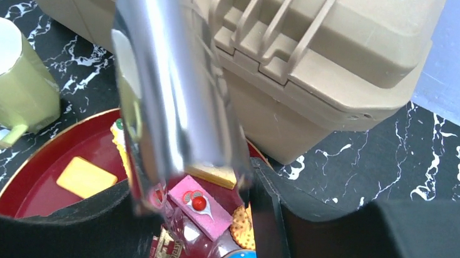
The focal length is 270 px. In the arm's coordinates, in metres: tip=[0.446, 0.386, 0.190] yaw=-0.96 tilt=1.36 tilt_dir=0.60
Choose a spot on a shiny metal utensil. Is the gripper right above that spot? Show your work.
Shiny metal utensil: at (160, 17)
Going straight down, the gripper lands at: (203, 209)
Error right in the image ≈ -0.016 m
Error up in the image ≈ 0.014 m
Image right, in the arm's axes = (cos(yaw), sin(yaw)) = (cos(-0.96), sin(-0.96)) = (0.574, -0.819)
Image up, in the arm's axes = (-sin(yaw), cos(yaw)) = (0.819, 0.574)
Move = error right × image right + error up × image up = -0.016 × (0.574, -0.819) + 0.014 × (0.819, 0.574) = (0.002, 0.021) m
Goal = tip + move = (0.446, 0.386) + (0.002, 0.021) = (0.448, 0.407) m
Distance to move = √(0.002² + 0.021²) = 0.021 m
Lined up (within 0.02 m)? 0.021 ≥ 0.02, so no
